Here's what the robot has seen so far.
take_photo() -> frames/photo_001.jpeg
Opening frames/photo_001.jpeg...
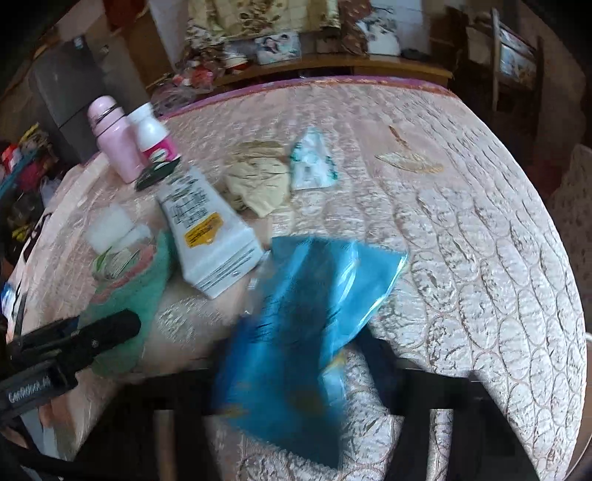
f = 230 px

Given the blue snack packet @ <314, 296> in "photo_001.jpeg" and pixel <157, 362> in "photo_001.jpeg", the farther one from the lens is pixel <157, 362> in "photo_001.jpeg".
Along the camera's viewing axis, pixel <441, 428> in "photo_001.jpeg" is 8.0 cm out.
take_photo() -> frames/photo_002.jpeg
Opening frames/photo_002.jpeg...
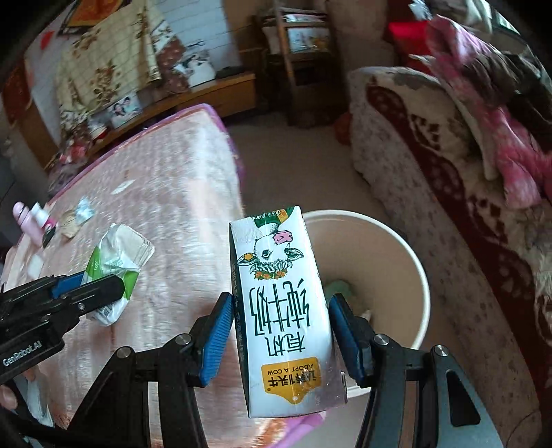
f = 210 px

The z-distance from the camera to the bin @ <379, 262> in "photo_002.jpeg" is 32.7 cm.
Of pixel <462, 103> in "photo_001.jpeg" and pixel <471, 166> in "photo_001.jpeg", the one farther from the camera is pixel <462, 103> in "photo_001.jpeg".
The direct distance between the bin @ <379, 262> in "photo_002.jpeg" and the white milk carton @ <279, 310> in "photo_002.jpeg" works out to 28.7 cm.
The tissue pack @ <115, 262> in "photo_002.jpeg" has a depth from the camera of 11.2 cm.
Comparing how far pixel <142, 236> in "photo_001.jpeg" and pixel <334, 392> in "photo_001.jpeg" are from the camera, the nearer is pixel <334, 392> in "photo_001.jpeg".
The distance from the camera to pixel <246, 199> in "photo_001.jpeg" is 15.8 cm.
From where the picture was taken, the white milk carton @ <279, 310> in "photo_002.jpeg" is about 9.6 cm away.
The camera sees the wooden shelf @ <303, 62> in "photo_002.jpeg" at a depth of 93.0 cm.
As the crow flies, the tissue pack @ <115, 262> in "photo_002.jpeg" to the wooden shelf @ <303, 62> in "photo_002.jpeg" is 140.9 cm.
